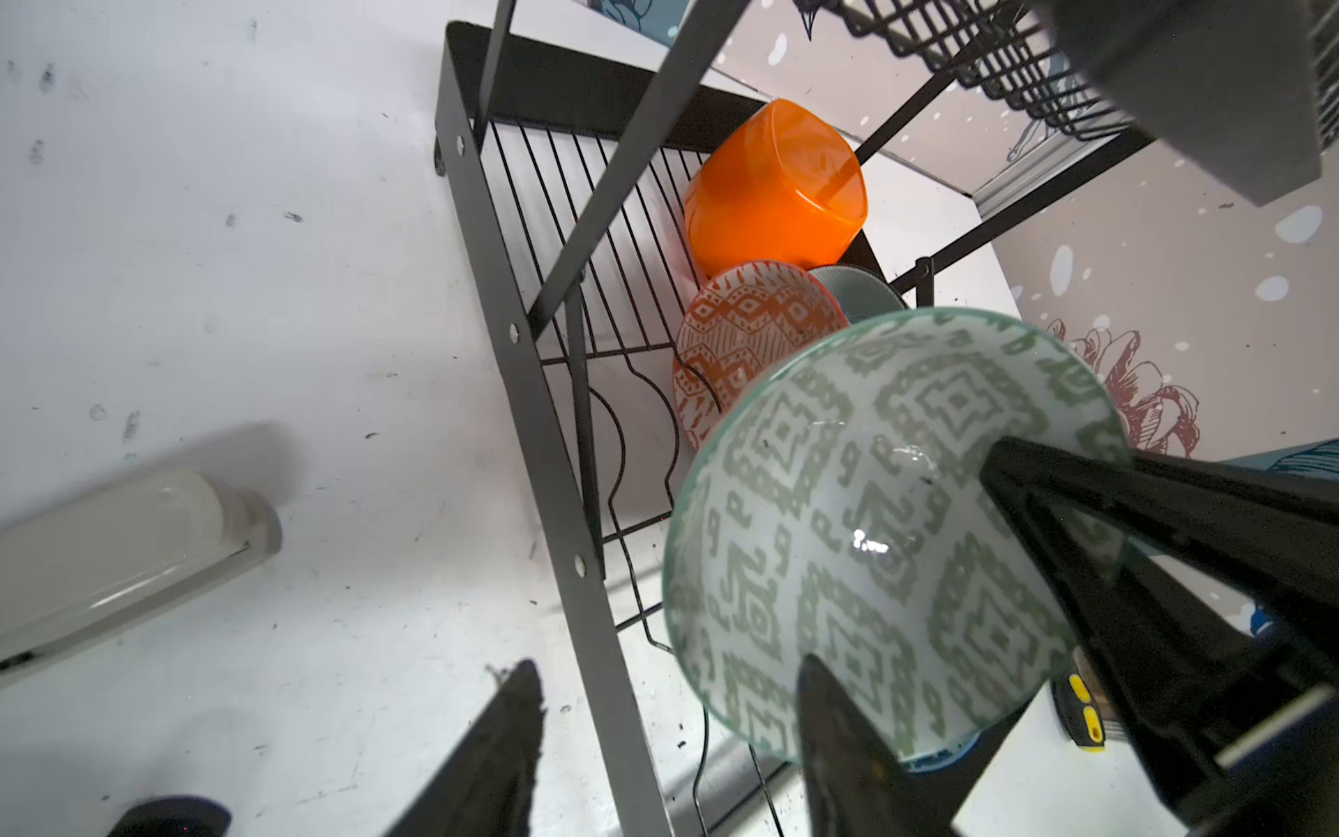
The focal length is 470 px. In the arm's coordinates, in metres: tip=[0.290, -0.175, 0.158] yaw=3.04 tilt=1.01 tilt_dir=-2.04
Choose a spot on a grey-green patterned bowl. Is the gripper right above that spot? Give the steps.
Grey-green patterned bowl: pixel (844, 550)
Spot straight below the gripper: (500, 663)
Gap right in the picture ≈ 0.086 m
Gap up in the picture ≈ 0.034 m
Picture right, in the arm's axes = (cos(yaw), sin(yaw)) = (cos(3.04), sin(3.04)) = (-0.995, 0.101)
Picture up, in the arm's axes = (-sin(yaw), cos(yaw)) = (-0.101, -0.995)
Move = gap right × picture right + gap up × picture up = 0.086 × (-0.995, 0.101) + 0.034 × (-0.101, -0.995) = (-0.089, -0.025) m
Goal = tip + move = (0.290, -0.175) + (-0.089, -0.025) = (0.201, -0.200) m
Distance to move = √((-0.089)² + (-0.025)²) = 0.092 m
Lined up (within 0.02 m)? 0.092 ≥ 0.02, so no
